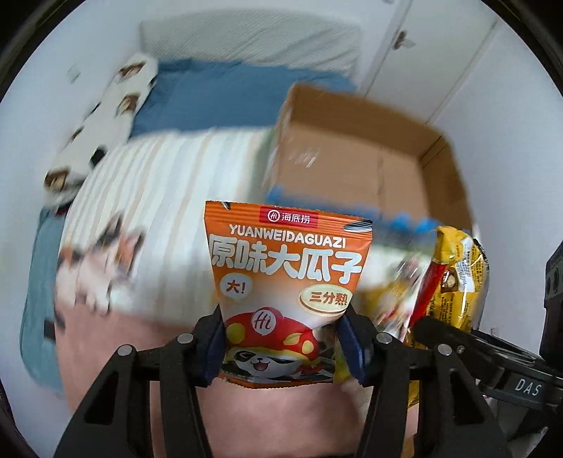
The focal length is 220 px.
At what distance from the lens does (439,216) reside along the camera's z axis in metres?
0.35

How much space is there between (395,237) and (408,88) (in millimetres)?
1863

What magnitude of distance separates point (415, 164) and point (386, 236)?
25.3cm

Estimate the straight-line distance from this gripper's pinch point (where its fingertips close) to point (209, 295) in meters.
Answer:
0.18

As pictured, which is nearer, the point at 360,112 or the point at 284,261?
the point at 284,261

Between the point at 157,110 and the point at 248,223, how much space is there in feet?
3.78

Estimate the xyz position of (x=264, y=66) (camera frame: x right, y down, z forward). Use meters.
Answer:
(-0.125, -1.177, 1.135)

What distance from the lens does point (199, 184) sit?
0.33m

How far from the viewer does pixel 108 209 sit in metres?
0.29

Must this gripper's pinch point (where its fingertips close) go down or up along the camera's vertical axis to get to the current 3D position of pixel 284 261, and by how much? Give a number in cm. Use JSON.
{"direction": "up", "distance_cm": 2.5}

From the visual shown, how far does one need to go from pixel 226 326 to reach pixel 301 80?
4.960 ft

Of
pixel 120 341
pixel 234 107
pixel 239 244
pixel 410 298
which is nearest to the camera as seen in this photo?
pixel 239 244

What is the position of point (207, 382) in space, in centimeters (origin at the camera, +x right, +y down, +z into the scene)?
(-2.7, 5.2, 6.1)

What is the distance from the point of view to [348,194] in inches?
14.25

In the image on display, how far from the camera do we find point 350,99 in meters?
0.32

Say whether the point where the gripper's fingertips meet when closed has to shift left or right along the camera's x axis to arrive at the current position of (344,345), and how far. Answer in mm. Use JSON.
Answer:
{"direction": "right", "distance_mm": 27}

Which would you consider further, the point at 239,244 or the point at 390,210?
the point at 390,210

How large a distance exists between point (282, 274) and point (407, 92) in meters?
2.10

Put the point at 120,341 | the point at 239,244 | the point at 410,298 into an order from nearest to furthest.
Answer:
1. the point at 239,244
2. the point at 120,341
3. the point at 410,298

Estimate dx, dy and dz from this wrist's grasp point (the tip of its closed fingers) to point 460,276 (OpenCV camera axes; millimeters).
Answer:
(154, -1, 6)

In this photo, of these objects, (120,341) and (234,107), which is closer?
(120,341)

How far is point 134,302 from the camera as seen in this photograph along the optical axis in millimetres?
236

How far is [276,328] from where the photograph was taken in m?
0.09

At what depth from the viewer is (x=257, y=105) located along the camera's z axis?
967mm

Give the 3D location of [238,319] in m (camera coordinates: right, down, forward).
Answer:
(-0.019, 0.035, 0.086)

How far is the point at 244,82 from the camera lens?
1022mm

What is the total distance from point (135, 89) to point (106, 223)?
927mm
